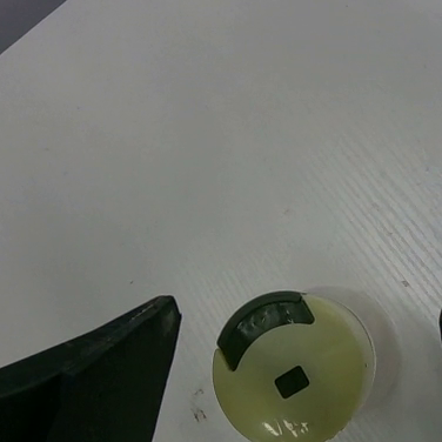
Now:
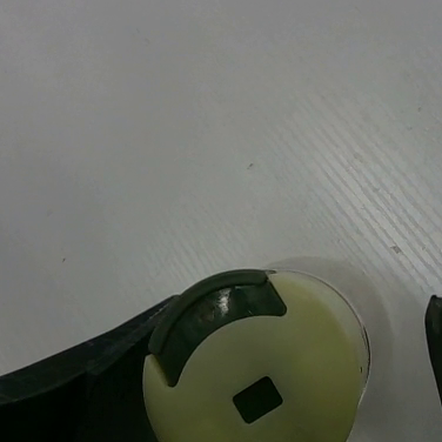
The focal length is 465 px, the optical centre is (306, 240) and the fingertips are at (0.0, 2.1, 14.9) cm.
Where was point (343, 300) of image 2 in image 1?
[355, 317]
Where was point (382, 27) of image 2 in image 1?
[397, 101]
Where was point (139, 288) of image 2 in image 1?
[191, 308]
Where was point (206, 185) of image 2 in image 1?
[249, 225]
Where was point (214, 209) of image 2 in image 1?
[256, 245]
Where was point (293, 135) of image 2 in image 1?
[322, 187]
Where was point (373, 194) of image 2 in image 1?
[387, 237]
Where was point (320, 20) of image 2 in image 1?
[346, 94]
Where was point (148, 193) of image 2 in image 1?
[202, 230]
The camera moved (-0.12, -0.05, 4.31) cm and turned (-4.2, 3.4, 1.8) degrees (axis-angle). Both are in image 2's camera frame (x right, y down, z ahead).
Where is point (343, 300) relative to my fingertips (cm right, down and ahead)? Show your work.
In image 1: (355, 317)
Lens distortion: small
Without the rotation = (355, 317) rotated by (4.2, -3.4, -1.8) degrees = (329, 281)
Shift in y = 281 − 300 = -19 px
Pixels from centre = 281 − 240 = 41 px
Depth = (focal length × move down − pixels from centre × move ahead) / shift = (465 × (-0.05) − 41 × 4.31) / (-19) = (-23.25 − 176.71) / (-19) = -199.96 / (-19) = 10.5 cm
Right of the camera = (x − centre x) × depth / focal length = (343 − 306) × 10.5 / 465 = 0.8 cm
Down from the camera = (y − centre y) × depth / focal length = (300 − 240) × 10.5 / 465 = 1.4 cm
From the fingertips = (right, down, depth) − fingertips = (0.8, 1.4, 10.5) − (0.0, 2.1, 14.9) = (0.8, -0.7, -4.4) cm
If I closed now, would that point be between the fingertips? no
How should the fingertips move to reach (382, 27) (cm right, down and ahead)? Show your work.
In image 1: (397, 101)
Lens distortion: small
Without the rotation = (397, 101) rotated by (4.2, -3.4, -1.8) degrees = (366, 62)
Shift in y = 62 − 27 = 35 px
Pixels from centre = 62 − 240 = -178 px
Depth = (focal length × move down − pixels from centre × move ahead) / shift = (465 × (-0.05) − (-178) × 4.31) / 35 = (-23.25 − (-767.18)) / 35 = 743.93 / 35 = 21.3 cm
Right of the camera = (x − centre x) × depth / focal length = (382 − 306) × 21.3 / 465 = 3.5 cm
Down from the camera = (y − centre y) × depth / focal length = (27 − 240) × 21.3 / 465 = -9.8 cm
From the fingertips = (right, down, depth) − fingertips = (3.5, -9.8, 21.3) − (0.0, 2.1, 14.9) = (3.5, -11.9, 6.4) cm
If I closed now, would that point be between the fingertips? no
